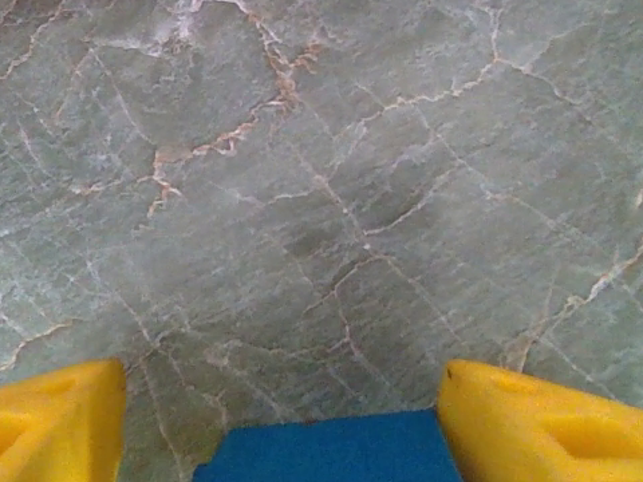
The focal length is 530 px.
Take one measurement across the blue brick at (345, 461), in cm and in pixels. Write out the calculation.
Actual size ≈ 3.8 cm
Endpoints: (210, 461), (453, 461)
Size in pixels = 453 − 210 = 243 px
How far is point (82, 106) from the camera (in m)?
0.108
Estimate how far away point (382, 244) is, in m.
0.097
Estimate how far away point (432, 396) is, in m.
0.094
